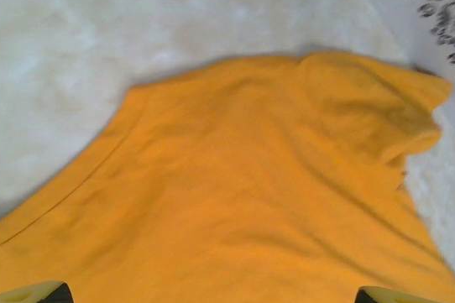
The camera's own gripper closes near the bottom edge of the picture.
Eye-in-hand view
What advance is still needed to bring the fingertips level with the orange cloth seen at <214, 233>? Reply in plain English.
Looking down the gripper's axis, the fingertips are behind the orange cloth seen at <214, 233> by 16.8 cm.
